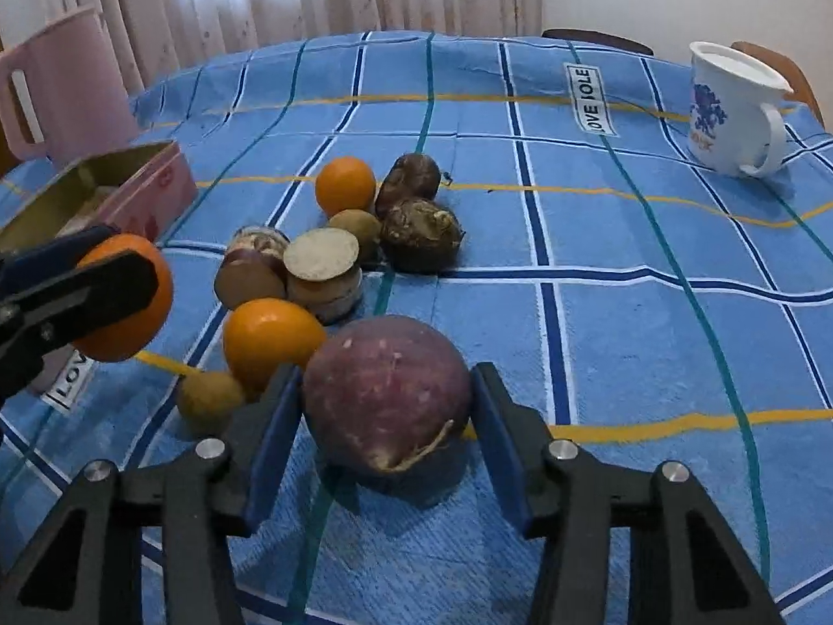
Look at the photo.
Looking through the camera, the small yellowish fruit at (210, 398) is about 0.126 m away.
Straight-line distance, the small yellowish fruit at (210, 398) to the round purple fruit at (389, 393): 0.071 m.
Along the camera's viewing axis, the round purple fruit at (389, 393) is 0.095 m out.
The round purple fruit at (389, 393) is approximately 0.047 m in width.
